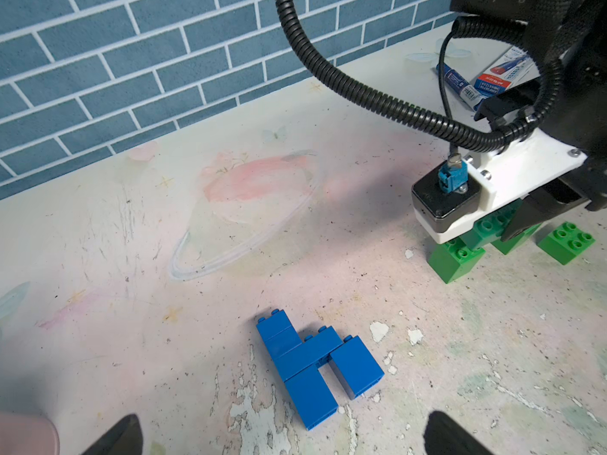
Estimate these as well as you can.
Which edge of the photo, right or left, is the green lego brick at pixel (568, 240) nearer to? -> Right
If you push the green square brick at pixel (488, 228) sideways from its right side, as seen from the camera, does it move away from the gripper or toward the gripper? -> Toward the gripper
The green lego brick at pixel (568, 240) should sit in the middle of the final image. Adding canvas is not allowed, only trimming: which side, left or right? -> Left
